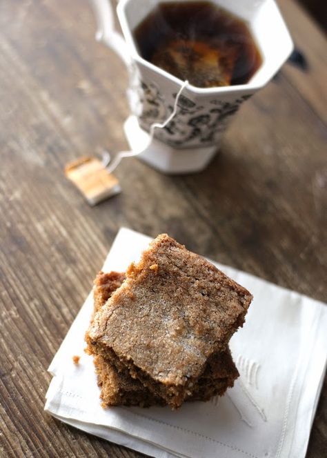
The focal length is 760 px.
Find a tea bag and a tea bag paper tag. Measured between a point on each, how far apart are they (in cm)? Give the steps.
Tea bag: at (198, 61), depth: about 42.2 cm
Tea bag paper tag: at (92, 179), depth: about 44.5 cm
Difference across the image: about 8.8 cm
Depth difference = 44.5 - 42.2 = 2.3 cm
Total distance = sqrt(difference across the image^2 + depth difference^2) = sqrt(8.8^2 + 2.3^2) = 9.1 cm
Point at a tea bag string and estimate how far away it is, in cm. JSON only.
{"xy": [153, 126], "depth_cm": 42.6}
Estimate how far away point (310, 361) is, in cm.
41.2
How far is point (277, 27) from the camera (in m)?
0.42
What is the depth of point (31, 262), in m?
0.42
